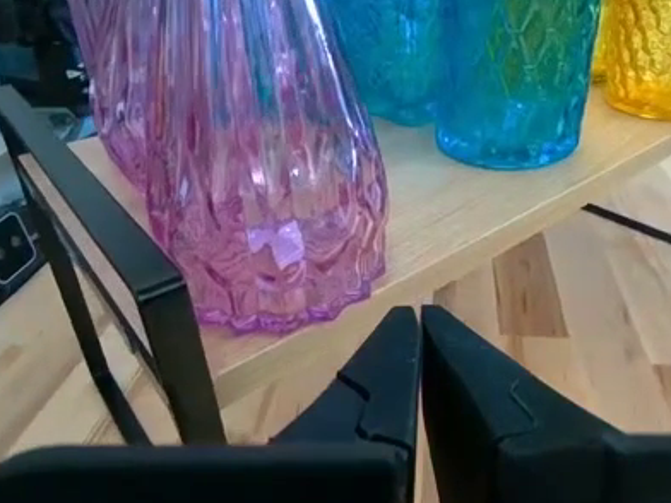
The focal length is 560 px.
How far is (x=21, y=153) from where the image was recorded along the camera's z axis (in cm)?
23.0

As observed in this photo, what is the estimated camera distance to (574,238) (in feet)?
1.441

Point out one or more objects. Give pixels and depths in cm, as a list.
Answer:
- shelf (560, 190): 20.5 cm

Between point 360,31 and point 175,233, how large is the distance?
6.72 inches

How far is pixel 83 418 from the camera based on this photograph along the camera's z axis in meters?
0.327

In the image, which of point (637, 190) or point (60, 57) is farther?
point (60, 57)

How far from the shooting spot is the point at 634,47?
25.6 cm

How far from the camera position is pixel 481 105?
0.711 feet

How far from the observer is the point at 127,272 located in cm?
12.2

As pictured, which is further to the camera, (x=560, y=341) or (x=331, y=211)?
(x=560, y=341)

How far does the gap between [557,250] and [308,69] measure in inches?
13.85

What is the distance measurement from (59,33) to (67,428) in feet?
2.225

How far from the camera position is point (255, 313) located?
14.3 cm

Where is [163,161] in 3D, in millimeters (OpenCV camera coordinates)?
(-41, -22, 136)

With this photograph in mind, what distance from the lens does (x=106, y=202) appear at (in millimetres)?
149

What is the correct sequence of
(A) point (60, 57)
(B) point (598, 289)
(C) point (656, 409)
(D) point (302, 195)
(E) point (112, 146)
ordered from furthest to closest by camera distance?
(A) point (60, 57)
(B) point (598, 289)
(C) point (656, 409)
(E) point (112, 146)
(D) point (302, 195)

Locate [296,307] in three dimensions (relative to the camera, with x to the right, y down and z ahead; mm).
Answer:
(-10, 14, 145)

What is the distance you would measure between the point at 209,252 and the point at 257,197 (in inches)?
0.72
